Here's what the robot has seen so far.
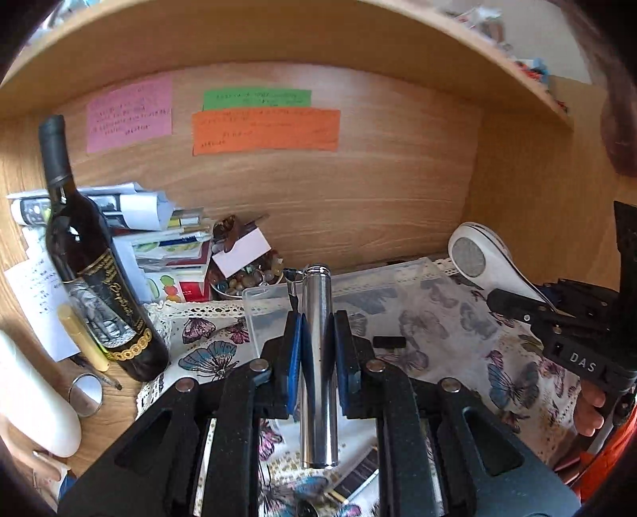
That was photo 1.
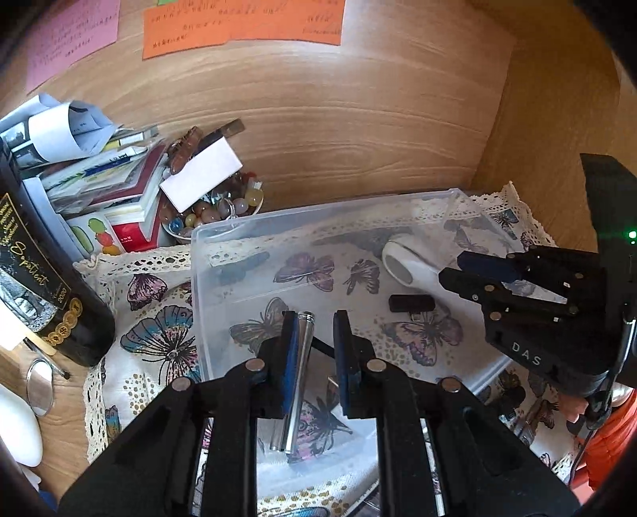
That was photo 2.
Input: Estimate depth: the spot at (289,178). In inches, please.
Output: The distance from the camera to the spot at (289,178) is 11.7 inches.
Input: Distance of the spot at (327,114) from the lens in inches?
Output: The distance between the lens and the spot at (327,114) is 9.9 inches.
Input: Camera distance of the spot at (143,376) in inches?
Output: From the look of it, the spot at (143,376) is 5.2 inches from the camera.
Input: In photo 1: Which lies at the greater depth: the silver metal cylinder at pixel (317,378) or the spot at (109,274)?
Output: Between the silver metal cylinder at pixel (317,378) and the spot at (109,274), the greater distance from the camera belongs to the spot at (109,274).
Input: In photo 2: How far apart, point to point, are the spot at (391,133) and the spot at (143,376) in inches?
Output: The distance of the spot at (391,133) from the spot at (143,376) is about 15.0 inches.
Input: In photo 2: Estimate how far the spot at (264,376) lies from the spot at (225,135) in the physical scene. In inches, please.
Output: The spot at (264,376) lies at a distance from the spot at (225,135) of about 8.7 inches.
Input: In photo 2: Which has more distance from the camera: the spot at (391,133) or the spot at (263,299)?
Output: Comparing the spot at (263,299) with the spot at (391,133), the object at greater depth is the spot at (391,133).
